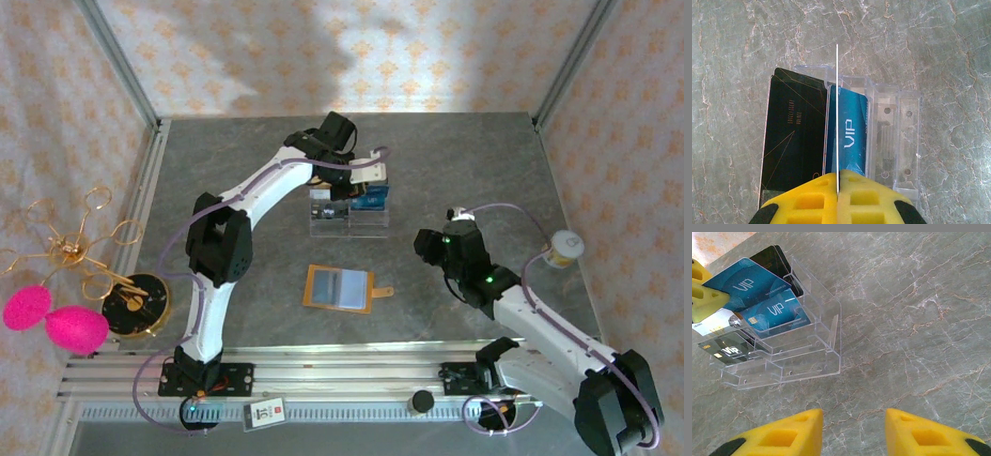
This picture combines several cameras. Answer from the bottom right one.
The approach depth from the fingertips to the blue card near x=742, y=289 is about 127 mm.
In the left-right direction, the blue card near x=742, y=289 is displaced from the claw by 110 mm left.
